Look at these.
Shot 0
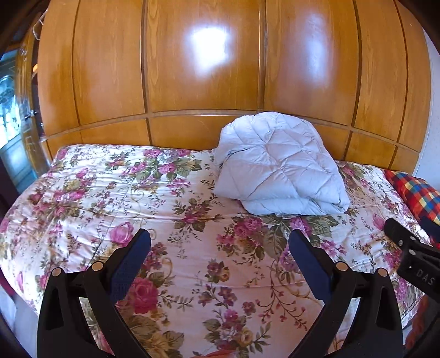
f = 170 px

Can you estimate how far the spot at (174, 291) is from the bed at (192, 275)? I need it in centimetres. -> Approximately 3.8cm.
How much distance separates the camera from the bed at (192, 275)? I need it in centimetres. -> Approximately 23.2cm.
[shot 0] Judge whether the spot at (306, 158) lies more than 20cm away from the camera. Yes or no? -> Yes.
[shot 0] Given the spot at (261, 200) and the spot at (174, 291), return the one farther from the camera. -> The spot at (261, 200).
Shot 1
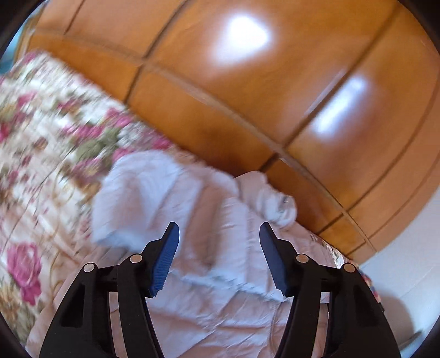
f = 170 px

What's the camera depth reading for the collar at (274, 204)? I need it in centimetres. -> Approximately 32.4cm.
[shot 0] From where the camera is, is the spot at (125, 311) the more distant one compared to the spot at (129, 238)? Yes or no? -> No.
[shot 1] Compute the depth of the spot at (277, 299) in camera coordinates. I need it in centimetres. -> Approximately 19.9cm.
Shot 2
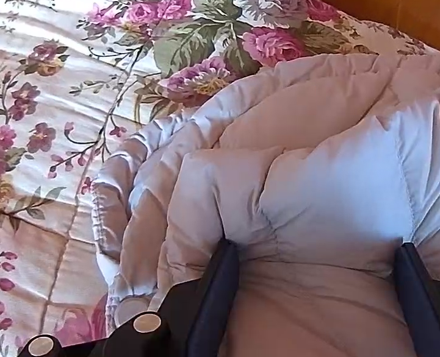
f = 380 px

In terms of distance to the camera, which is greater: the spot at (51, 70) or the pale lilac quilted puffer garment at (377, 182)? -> The spot at (51, 70).
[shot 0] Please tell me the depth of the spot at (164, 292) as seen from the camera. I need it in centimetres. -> Approximately 20.3cm.
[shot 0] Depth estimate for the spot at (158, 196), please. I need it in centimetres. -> Approximately 39.6cm.
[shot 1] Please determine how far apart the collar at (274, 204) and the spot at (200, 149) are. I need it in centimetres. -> Approximately 23.0cm.
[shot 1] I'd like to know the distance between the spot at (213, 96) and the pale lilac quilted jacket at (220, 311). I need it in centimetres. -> Approximately 39.9cm.
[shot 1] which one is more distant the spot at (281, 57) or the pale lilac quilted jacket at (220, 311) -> The spot at (281, 57).
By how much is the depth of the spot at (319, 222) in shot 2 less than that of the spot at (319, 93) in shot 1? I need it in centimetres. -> 20.3cm.
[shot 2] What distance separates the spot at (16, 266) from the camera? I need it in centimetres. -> Approximately 15.8cm.
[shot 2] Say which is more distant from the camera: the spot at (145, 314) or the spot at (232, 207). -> The spot at (232, 207).
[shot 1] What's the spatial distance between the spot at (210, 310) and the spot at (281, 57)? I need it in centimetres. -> Approximately 46.8cm.
